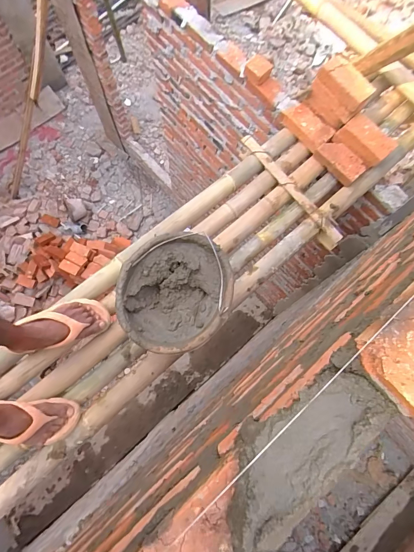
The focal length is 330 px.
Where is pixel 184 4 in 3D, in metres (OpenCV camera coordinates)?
(-0.095, -1.129, 1.353)

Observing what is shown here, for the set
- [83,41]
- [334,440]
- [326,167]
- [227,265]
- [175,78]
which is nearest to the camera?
[334,440]

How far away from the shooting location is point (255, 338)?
273.7cm

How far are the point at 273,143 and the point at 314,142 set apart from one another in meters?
0.137

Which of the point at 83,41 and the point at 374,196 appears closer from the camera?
the point at 374,196

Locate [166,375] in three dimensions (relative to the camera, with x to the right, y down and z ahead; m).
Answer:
(-0.338, 0.830, 2.711)

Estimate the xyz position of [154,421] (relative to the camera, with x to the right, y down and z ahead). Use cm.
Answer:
(-42.1, 117.3, 262.2)

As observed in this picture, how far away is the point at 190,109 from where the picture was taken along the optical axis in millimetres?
1738

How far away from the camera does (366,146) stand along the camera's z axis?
99.6 centimetres

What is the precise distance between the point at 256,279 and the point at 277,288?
1.418m

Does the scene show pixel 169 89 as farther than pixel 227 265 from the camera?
Yes

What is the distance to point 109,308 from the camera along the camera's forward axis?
0.931m

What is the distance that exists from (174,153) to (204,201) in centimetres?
141.7

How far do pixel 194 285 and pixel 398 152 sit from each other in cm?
80.3

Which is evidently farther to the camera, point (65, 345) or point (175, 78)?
point (175, 78)

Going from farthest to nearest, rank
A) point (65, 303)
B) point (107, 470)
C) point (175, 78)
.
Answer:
point (107, 470)
point (175, 78)
point (65, 303)

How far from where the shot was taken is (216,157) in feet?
6.081

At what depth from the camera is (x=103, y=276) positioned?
926mm

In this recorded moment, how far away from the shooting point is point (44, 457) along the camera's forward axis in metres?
0.819

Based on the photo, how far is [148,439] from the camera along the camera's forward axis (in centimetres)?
254.4

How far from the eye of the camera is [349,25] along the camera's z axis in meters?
1.250

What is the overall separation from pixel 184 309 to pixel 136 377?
0.810 ft

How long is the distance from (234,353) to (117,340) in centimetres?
194.6
